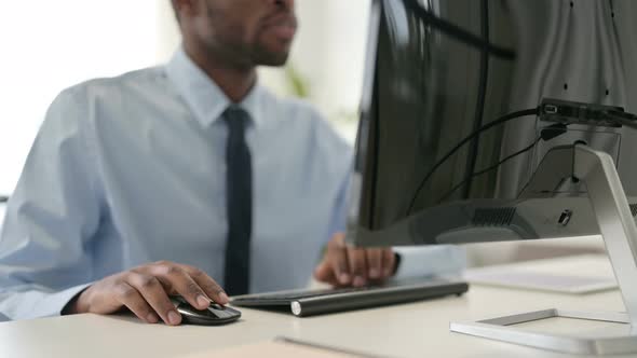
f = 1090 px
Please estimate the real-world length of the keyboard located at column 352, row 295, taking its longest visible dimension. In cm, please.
29.1 cm.
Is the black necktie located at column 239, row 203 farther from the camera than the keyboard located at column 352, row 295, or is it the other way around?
The black necktie.
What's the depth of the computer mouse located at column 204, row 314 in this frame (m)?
1.235 m.
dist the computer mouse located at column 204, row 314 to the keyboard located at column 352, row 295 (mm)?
209 mm.
